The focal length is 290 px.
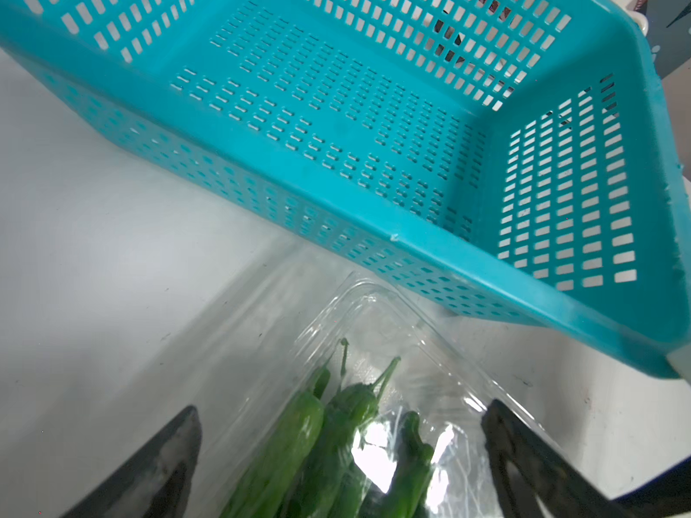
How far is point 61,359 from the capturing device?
0.139 meters

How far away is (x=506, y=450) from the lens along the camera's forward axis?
8.6 centimetres

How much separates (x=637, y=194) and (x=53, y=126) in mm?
331

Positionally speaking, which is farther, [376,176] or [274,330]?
[376,176]

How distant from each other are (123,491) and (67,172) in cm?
18.1

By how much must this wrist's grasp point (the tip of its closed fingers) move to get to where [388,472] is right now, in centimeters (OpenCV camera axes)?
(2.5, 5.6, 5.9)

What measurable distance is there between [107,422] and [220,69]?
0.227 m

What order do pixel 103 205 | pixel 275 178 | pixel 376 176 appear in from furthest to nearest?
pixel 376 176 → pixel 103 205 → pixel 275 178

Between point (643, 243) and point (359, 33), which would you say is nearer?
point (643, 243)

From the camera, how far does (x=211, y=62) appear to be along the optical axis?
0.220 metres

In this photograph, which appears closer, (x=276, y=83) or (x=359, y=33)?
(x=276, y=83)

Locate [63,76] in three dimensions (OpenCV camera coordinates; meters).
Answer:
(-0.085, -0.051, 0.084)

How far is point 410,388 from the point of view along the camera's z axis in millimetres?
187

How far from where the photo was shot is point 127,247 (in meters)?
0.162

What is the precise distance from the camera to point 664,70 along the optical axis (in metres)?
0.379

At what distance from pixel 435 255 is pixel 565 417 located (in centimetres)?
20.3

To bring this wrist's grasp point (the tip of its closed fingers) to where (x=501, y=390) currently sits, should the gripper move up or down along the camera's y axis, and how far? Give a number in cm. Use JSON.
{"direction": "down", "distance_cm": 3.6}

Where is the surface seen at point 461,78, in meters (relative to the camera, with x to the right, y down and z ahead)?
(0.106, -0.156, 0.268)

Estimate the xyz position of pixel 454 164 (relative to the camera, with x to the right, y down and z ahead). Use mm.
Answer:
(95, -78, 256)

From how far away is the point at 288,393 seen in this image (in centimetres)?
16.5

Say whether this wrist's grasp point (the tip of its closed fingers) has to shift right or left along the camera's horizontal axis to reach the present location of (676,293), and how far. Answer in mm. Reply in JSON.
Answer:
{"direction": "right", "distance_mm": 134}

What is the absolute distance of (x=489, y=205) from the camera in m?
0.241

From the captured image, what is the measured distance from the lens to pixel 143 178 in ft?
0.581

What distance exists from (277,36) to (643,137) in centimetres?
26.7

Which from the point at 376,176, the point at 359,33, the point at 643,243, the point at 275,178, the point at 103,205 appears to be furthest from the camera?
the point at 359,33

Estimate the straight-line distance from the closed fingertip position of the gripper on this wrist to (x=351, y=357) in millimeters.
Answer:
86

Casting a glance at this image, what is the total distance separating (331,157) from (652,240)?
0.188 metres
